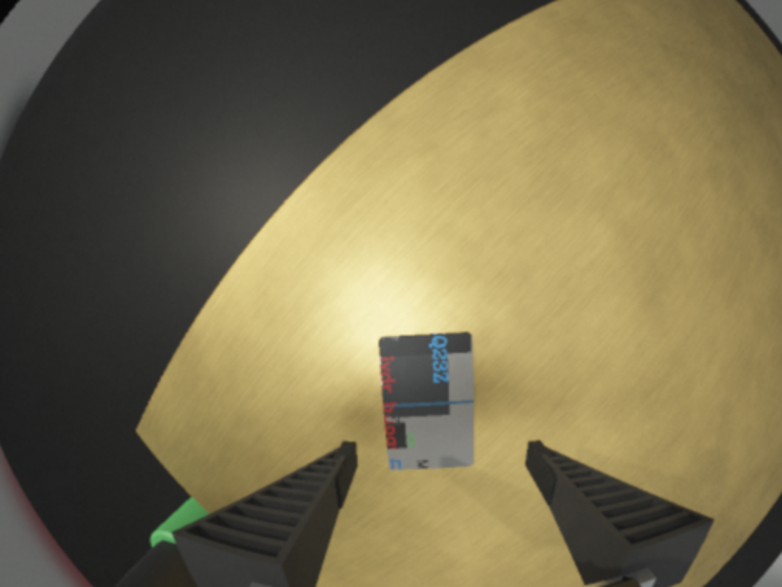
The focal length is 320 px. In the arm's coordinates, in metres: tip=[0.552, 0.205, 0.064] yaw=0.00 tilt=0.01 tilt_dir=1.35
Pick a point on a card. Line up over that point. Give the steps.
Card: pixel (428, 400)
Where the gripper would land: (438, 423)
Error right in the image ~ -0.007 m
Error up in the image ~ 0.014 m
Image right, in the arm's axes = (cos(yaw), sin(yaw)) = (cos(0.00), sin(0.00)) = (1.000, 0.000)
Image up, in the arm's axes = (-sin(yaw), cos(yaw)) = (0.000, 1.000)
Move = error right * image right + error up * image up = -0.007 * (1.000, 0.000) + 0.014 * (0.000, 1.000) = (-0.007, 0.014) m
Goal = tip + move = (0.552, 0.205) + (-0.007, 0.014) = (0.545, 0.219) m
Distance to move = sqrt((-0.007)**2 + 0.014**2) = 0.016 m
Lined up to begin with (within 0.02 m)? 0.016 < 0.02, so yes
